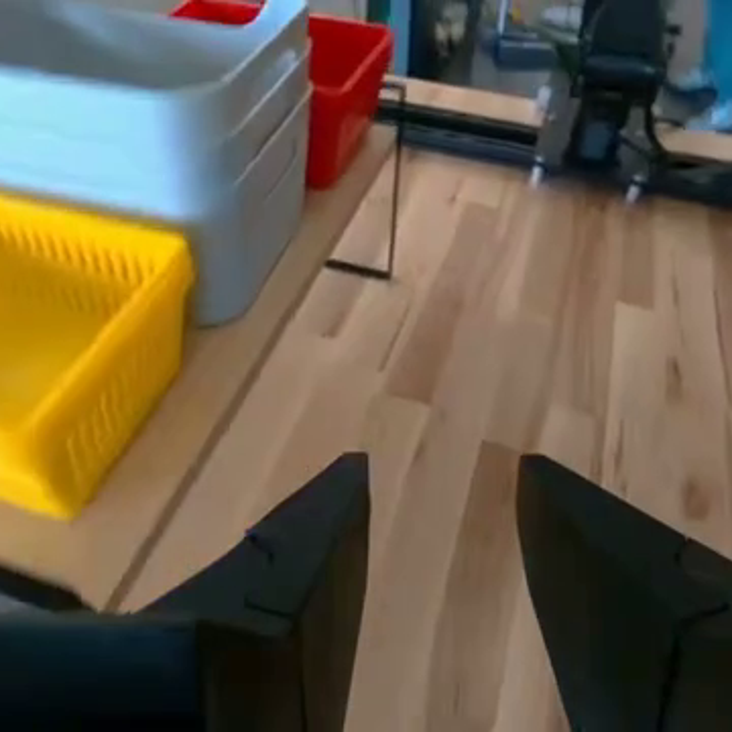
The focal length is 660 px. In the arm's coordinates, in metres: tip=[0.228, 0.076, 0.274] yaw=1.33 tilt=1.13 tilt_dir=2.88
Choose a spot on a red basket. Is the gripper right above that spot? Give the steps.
Red basket: at (346, 41)
Where the gripper would land: below the image
Offset right in the image: about -0.040 m
Offset up in the image: about 0.420 m
Image right, in the arm's axes = (cos(yaw), sin(yaw)) = (cos(1.33), sin(1.33)) = (0.238, 0.971)
Image up, in the arm's axes = (-sin(yaw), cos(yaw)) = (-0.971, 0.238)
Move = offset right * image right + offset up * image up = -0.040 * (0.238, 0.971) + 0.420 * (-0.971, 0.238) = (-0.417, 0.061) m
Target = tip + move = (0.228, 0.076) + (-0.417, 0.061) = (-0.189, 0.137) m
Length of the move = sqrt((-0.417)^2 + 0.061^2) = 0.421 m
Lined up (within 0.02 m)? 0.421 >= 0.02, so no
